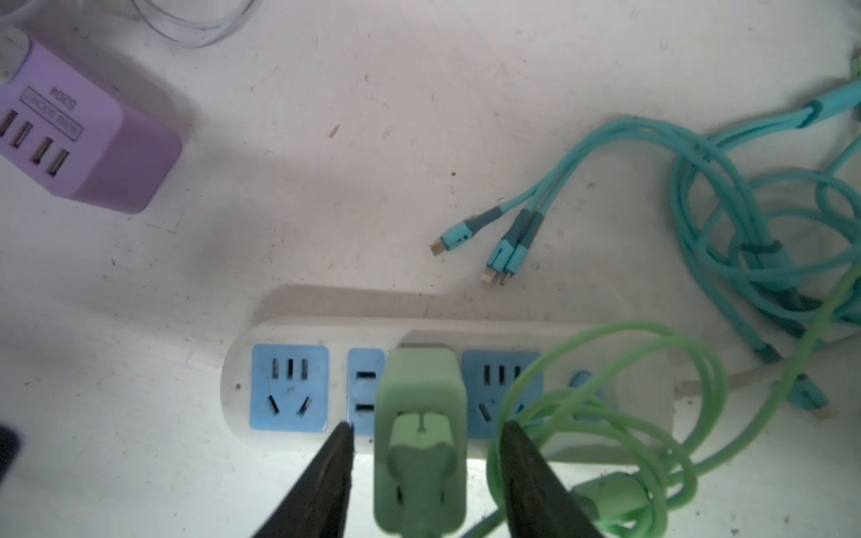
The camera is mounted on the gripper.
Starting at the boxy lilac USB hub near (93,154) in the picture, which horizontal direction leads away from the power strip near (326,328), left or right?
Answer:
Left
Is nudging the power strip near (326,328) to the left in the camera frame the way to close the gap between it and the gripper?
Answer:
No
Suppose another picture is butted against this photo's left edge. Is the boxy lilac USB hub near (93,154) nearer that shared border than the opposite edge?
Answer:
Yes
